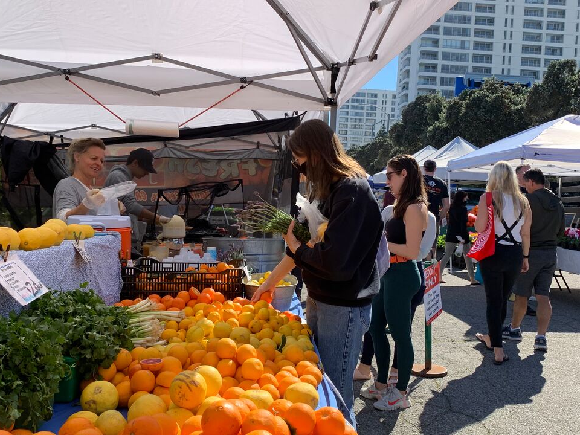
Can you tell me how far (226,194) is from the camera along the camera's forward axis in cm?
785

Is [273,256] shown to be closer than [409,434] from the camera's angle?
No

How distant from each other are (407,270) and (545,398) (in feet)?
5.88

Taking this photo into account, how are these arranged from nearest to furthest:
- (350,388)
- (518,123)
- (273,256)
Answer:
(350,388) → (273,256) → (518,123)

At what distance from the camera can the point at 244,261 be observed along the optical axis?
412 cm

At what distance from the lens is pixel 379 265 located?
2.46 m

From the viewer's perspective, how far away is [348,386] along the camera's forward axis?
2406 mm

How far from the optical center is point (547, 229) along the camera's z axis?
5.26m

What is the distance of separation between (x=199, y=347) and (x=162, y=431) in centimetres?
75

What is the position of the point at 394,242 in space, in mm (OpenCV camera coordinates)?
(813, 196, 3571)

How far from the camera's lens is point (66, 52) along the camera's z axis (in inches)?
174

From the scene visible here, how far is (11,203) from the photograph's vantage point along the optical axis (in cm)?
610

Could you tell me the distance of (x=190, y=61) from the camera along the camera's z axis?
15.5 ft

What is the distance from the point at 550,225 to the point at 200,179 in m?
5.55

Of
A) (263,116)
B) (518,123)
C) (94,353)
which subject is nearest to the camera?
(94,353)

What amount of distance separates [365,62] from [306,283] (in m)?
2.62

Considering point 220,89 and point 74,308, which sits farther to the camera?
point 220,89

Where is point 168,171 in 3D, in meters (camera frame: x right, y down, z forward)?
(-2.19, -0.82, 8.13)

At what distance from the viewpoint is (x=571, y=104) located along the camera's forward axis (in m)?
25.9

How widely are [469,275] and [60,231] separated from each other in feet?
28.4

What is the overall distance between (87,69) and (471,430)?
4.79 metres

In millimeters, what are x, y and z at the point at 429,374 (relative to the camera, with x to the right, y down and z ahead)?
(1326, 1494, 4344)

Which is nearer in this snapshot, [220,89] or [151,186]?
[220,89]
